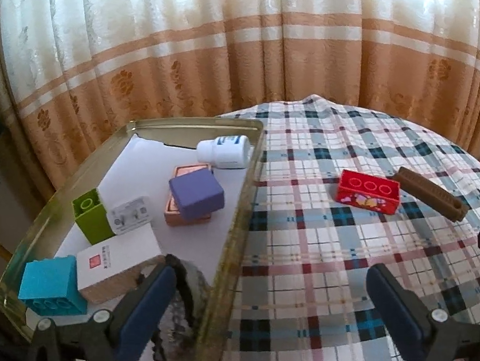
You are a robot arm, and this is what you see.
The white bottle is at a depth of 10 inches.
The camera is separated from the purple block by 7 inches.
